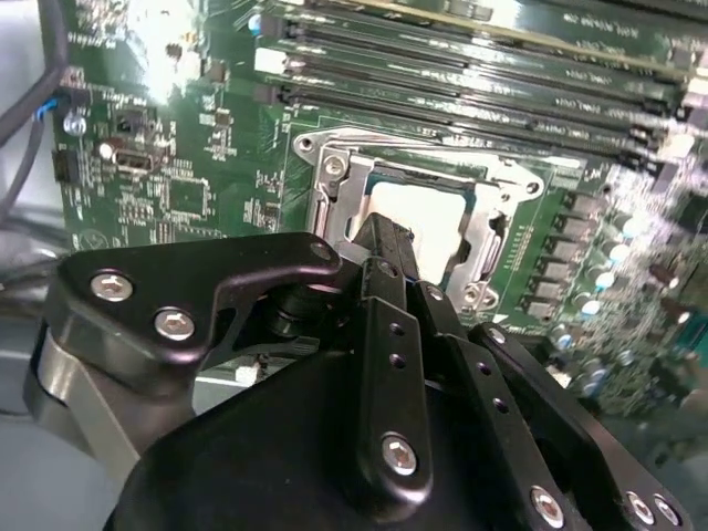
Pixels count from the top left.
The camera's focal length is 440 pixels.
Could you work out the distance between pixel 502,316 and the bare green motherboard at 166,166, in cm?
16.6
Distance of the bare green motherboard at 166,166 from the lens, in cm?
17.6
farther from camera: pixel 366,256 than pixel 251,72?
No.
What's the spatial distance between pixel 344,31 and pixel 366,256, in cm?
8.0
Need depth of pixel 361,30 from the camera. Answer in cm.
15.2
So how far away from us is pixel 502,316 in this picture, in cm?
21.3
